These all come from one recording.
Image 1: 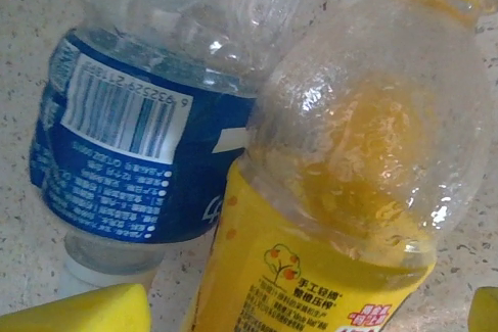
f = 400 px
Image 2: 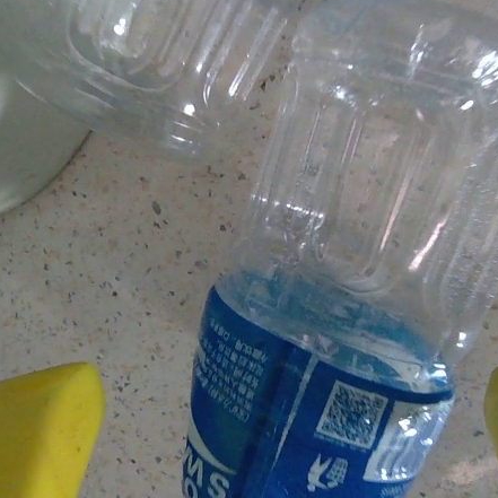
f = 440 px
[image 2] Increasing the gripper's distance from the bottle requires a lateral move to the left.
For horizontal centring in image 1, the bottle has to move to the right.
